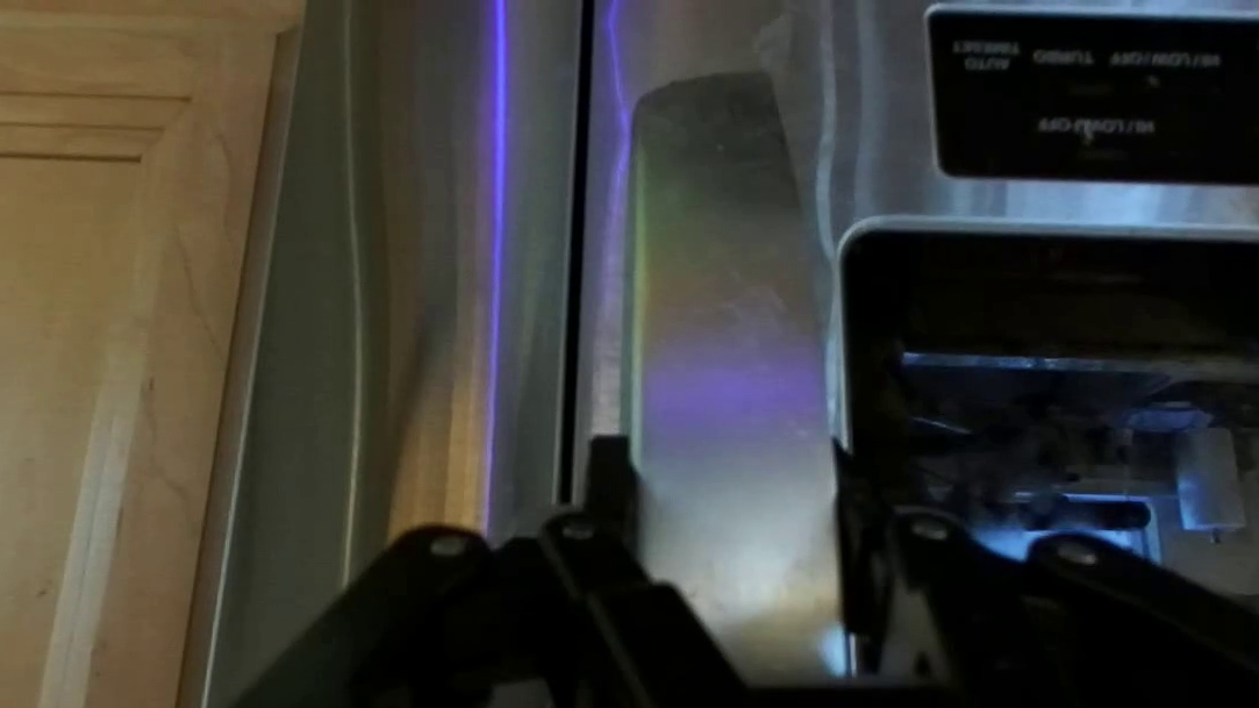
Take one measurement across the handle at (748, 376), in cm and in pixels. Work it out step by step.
Actual span ~ 3.9 cm
Endpoints: (621, 385), (824, 372)
Span in the image = sqrt((824 - 621)**2 + (385 - 372)**2) = 203 px
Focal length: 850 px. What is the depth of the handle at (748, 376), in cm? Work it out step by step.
Depth = focal length * actual span / span in the image = 850 * 3.9 / 203 = 16.3 cm
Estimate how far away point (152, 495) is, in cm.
27.2
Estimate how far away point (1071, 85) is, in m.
0.21
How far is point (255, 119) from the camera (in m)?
0.30
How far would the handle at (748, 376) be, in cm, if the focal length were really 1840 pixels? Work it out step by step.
Depth = focal length * actual span / span in the image = 1840 * 3.9 / 203 = 35.3 cm
